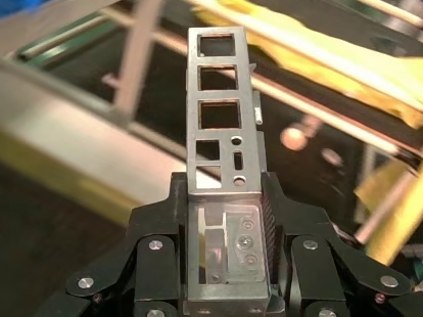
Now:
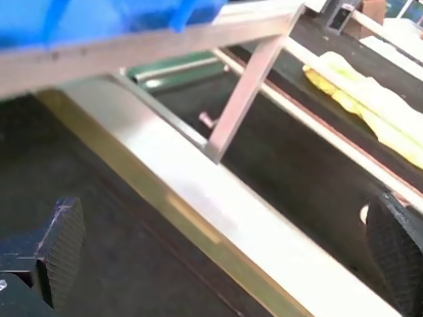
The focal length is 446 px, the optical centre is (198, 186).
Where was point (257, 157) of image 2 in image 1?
[173, 107]
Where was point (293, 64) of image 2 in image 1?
[183, 7]
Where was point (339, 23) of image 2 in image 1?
out of view
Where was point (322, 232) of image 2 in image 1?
hidden
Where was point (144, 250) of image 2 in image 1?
[68, 242]
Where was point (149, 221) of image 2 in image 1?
[66, 211]
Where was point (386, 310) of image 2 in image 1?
hidden
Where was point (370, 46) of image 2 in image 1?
out of view
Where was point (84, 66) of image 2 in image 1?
out of view
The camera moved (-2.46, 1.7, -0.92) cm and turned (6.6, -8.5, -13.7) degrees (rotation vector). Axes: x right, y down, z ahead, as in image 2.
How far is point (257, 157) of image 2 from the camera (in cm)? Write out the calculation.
Same point in image 1: (173, 107)
Lens distortion: small
With the camera's turn undone = (173, 107) rotated by (-6.6, 8.5, 13.7) degrees = (252, 163)
Parallax in y = 163 - 157 = 6 px, too small to triangulate
Estimated depth: about 133.6 cm
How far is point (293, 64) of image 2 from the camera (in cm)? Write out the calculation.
Same point in image 1: (183, 7)
Lens distortion: small
With the camera's turn undone = (183, 7) rotated by (-6.6, 8.5, 13.7) degrees = (284, 71)
Parallax in x = 284 - 293 = -9 px, too small to triangulate
Estimated depth: about 107.4 cm
